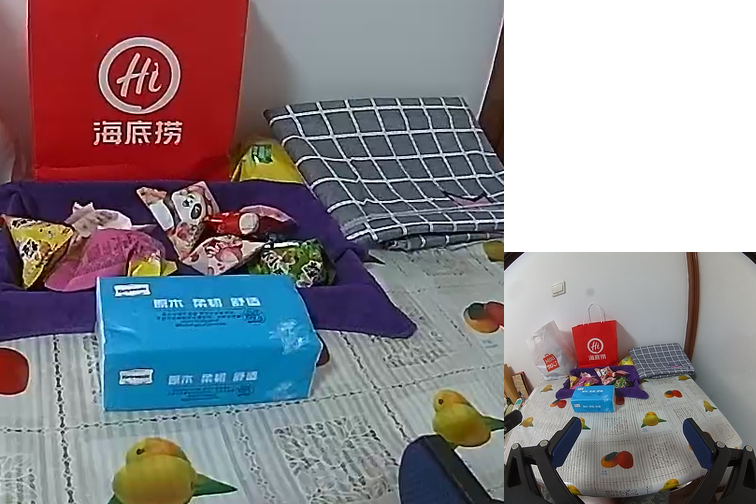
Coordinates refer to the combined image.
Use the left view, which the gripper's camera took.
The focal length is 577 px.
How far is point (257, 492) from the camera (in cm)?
35.0
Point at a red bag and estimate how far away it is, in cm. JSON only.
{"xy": [136, 65], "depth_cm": 56.1}
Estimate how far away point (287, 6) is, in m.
0.657
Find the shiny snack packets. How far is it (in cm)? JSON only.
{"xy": [182, 232], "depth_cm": 56.9}
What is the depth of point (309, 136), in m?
0.689
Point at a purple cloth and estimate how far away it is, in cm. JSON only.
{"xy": [15, 316], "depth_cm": 44.7}
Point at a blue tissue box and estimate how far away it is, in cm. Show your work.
Pixel: (205, 344)
Edges: (100, 346), (318, 336)
Apparent size = √((318 - 100)² + (346 - 336)²) = 218 px
Physical size ≈ 15.3 cm
Distance = focal length · physical size / apparent size = 577 · 15.3 / 218 = 40.5 cm
